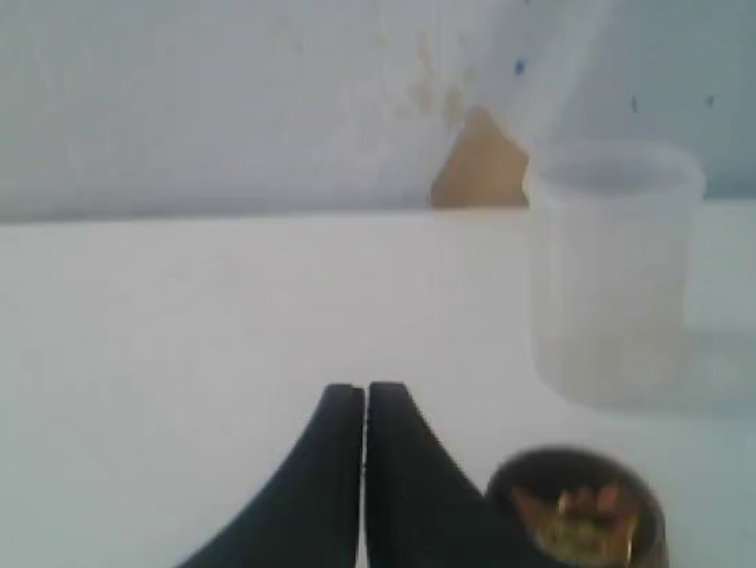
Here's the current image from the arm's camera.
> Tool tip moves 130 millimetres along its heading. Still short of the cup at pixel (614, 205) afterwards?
yep
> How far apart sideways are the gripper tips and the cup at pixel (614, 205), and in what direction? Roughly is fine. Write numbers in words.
right one hundred forty millimetres
